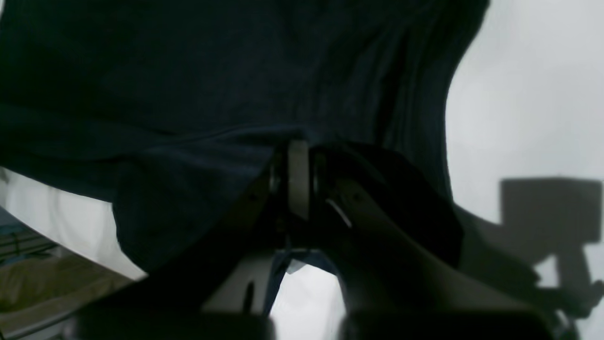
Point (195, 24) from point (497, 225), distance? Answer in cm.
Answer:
25.2
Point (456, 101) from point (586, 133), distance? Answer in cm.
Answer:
6.2
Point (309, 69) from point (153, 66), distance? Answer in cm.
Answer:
15.0
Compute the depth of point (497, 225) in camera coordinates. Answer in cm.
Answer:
13.8
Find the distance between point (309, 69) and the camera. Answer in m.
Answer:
0.173
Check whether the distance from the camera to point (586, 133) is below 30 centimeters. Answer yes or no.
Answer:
yes
